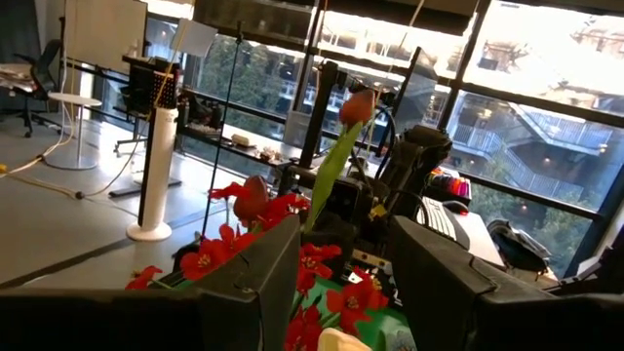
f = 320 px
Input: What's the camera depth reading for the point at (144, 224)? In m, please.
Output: About 2.47 metres
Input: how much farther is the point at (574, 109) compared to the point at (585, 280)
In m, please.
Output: About 2.47 metres
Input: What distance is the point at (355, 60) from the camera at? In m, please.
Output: About 3.53 metres
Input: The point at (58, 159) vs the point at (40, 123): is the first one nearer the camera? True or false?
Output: True
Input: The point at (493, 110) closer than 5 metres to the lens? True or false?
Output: True
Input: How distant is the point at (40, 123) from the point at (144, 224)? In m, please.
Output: About 2.76 metres
